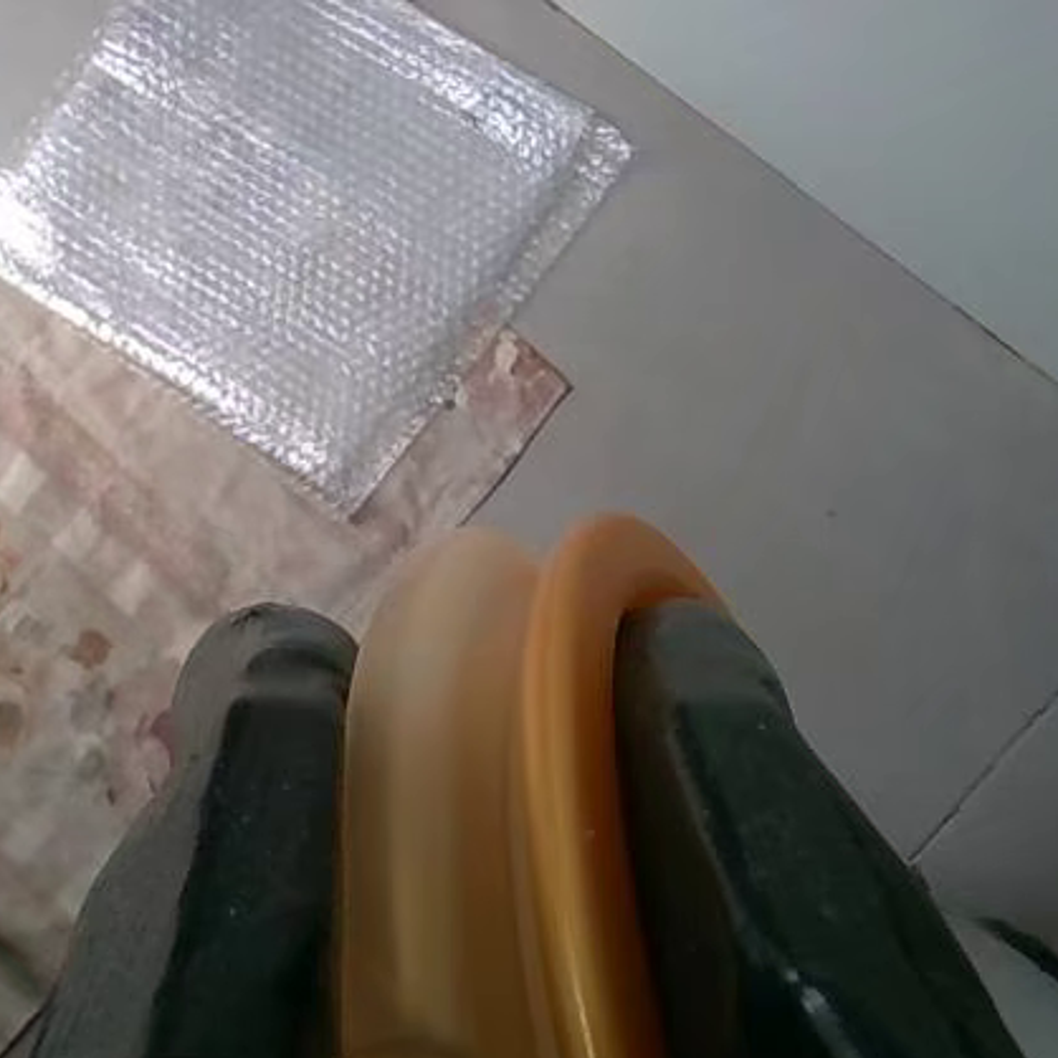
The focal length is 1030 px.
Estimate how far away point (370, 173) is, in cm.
64.6
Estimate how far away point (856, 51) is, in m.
0.483
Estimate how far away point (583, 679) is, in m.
0.078
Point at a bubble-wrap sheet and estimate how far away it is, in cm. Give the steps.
Position in the image: (304, 231)
Edges: (89, 52), (484, 326)
Apparent size = √((484 - 89)² + (326 - 52)²) = 481 px
Actual size ≈ 31.8 cm
Distance = focal length · actual size / apparent size = 1030 · 31.8 / 481 = 68.1 cm
